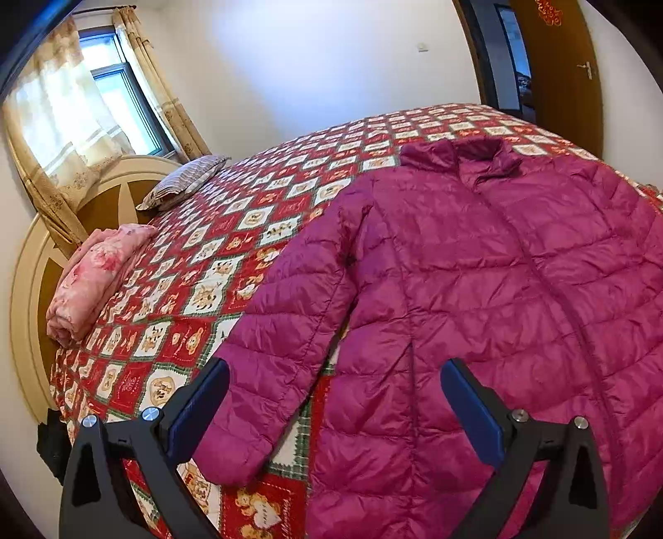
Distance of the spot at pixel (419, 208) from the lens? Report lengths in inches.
12.1
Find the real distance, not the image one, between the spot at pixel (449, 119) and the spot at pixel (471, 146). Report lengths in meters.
0.514
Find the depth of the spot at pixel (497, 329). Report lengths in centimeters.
16.9
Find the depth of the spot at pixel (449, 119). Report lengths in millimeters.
728
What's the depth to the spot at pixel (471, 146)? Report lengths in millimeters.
387
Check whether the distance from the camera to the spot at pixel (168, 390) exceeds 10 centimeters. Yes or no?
yes
